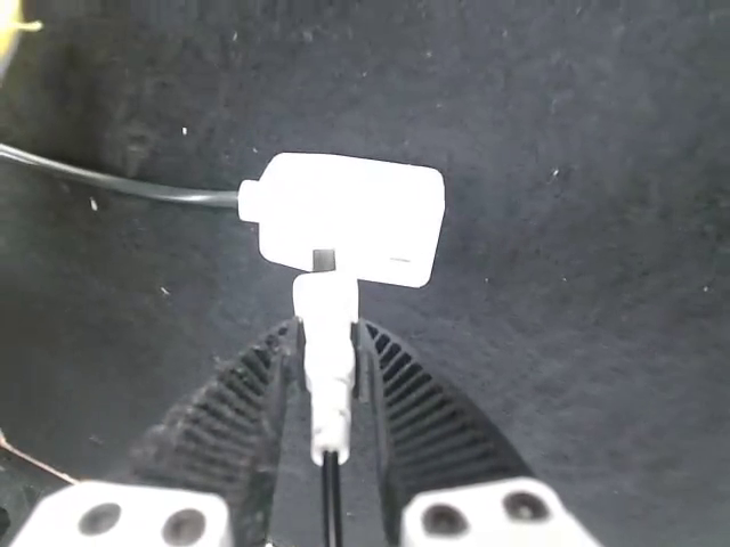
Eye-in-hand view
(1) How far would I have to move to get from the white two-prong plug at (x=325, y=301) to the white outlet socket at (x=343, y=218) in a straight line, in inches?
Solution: The distance is about 0.9 in.
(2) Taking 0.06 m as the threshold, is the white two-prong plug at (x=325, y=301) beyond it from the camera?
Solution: Yes.
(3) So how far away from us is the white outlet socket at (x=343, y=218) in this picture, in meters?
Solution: Depth: 0.137 m.
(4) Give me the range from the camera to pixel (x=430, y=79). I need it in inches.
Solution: I'd say 5.3 in.
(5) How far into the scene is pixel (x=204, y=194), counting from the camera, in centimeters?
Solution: About 15.5 cm.
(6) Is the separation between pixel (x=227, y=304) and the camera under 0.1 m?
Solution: No.
